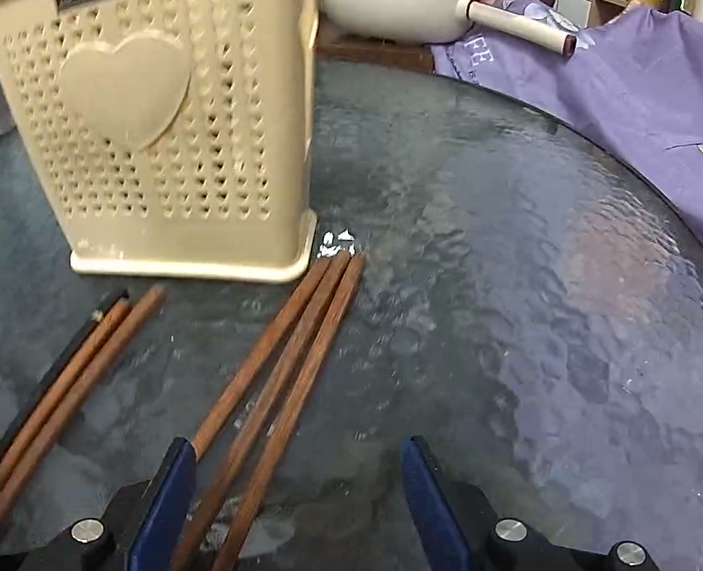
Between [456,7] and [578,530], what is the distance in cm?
72.2

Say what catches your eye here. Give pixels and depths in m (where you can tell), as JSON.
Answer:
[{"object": "round glass table", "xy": [545, 298]}, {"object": "cream perforated utensil holder", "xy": [154, 108], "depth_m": 0.145}, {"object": "white pan", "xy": [388, 8], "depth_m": 0.599}]

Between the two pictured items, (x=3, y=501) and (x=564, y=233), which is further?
(x=564, y=233)

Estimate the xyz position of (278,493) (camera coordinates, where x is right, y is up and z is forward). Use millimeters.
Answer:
(-23, -69, 133)

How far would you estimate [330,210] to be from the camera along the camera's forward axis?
258 mm

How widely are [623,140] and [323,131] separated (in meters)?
0.43

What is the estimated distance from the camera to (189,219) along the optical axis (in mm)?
184

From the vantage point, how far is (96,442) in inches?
5.42

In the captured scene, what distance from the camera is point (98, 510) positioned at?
0.12 meters

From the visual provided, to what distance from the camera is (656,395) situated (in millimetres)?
172

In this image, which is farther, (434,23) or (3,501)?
(434,23)

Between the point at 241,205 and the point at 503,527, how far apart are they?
6.08 inches

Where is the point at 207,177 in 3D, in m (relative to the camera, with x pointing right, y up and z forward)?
(-0.058, 0.046, 0.170)

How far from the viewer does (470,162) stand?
32.5 cm

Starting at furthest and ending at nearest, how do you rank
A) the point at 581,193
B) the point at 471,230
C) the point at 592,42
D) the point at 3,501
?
the point at 592,42
the point at 581,193
the point at 471,230
the point at 3,501

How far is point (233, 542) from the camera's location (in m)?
0.12

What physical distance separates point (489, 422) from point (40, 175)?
9.00 inches

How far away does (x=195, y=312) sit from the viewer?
0.625 ft
